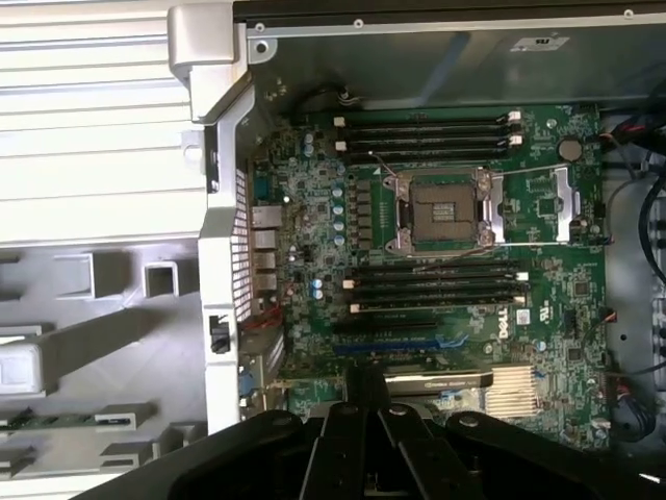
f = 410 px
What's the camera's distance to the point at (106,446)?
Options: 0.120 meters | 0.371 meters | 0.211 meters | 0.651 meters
0.371 meters
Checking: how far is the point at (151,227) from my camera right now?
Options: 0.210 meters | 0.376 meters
0.376 meters
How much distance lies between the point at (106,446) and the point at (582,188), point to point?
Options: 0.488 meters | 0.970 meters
0.488 meters
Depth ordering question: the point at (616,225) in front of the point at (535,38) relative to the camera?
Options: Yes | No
No
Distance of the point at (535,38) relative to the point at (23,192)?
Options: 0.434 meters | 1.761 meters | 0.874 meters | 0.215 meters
0.434 meters
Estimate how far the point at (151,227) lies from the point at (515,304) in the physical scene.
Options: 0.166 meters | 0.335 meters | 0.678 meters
0.335 meters
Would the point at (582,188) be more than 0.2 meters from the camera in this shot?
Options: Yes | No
Yes
